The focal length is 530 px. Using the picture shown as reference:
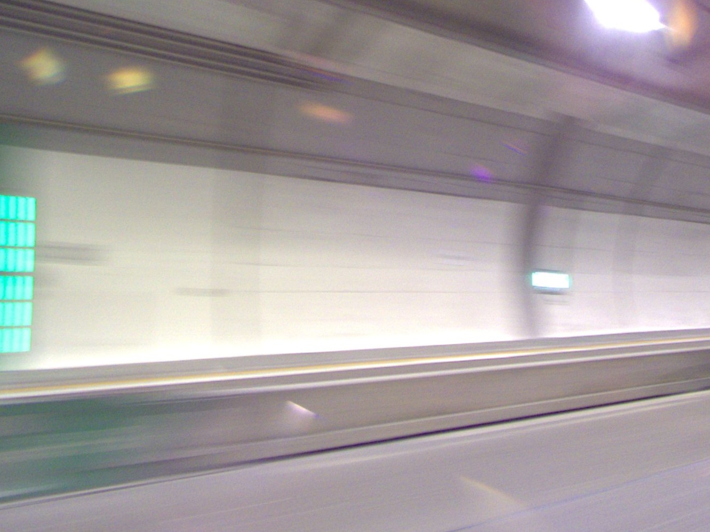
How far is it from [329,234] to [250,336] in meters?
2.25

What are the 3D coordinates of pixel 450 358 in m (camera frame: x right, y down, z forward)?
(1.67, 1.55, 8.99)

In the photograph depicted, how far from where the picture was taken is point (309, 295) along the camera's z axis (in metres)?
9.61

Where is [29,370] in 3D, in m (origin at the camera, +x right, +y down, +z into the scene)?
(-4.39, 1.38, 7.67)

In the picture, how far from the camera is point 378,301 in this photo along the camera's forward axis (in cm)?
1014

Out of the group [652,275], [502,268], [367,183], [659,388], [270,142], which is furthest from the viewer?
[652,275]

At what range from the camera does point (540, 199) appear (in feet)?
38.1

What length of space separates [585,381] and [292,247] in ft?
18.2

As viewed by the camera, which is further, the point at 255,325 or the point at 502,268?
the point at 502,268

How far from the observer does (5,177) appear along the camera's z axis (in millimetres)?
7790

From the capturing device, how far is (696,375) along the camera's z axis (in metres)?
4.63

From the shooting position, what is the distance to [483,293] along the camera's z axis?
36.9ft

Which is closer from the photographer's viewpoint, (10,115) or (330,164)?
(10,115)

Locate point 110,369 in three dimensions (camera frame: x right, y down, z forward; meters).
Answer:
(-3.45, 1.42, 7.90)

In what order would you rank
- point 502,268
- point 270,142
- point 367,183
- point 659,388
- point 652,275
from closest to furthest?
1. point 659,388
2. point 270,142
3. point 367,183
4. point 502,268
5. point 652,275

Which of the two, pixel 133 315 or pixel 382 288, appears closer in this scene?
pixel 133 315

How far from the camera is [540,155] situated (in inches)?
437

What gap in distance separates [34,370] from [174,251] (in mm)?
2435

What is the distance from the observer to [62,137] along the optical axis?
7.88 metres

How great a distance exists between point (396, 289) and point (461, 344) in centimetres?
166

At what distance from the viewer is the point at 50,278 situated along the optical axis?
807 centimetres

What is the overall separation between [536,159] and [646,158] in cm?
336

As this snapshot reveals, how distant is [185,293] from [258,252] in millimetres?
1341
